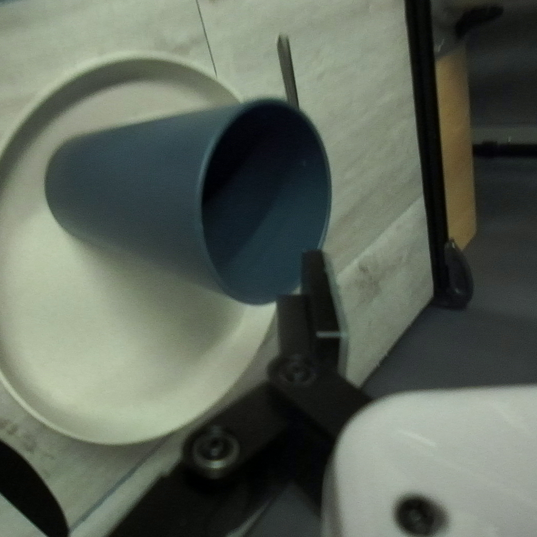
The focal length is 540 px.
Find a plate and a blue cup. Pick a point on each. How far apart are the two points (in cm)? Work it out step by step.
Plate: pixel (122, 345), depth ≈ 36.6 cm
Blue cup: pixel (195, 189), depth ≈ 20.6 cm
Difference in the image plane ≈ 10.7 cm
Depth difference = 36.6 - 20.6 = 16.0 cm
Total distance = sqrt(difference in the image plane^2 + depth difference^2) = sqrt(10.7^2 + 16.0^2) = 19.2 cm
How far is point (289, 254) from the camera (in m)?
0.269
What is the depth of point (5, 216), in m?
0.296
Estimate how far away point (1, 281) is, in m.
0.299
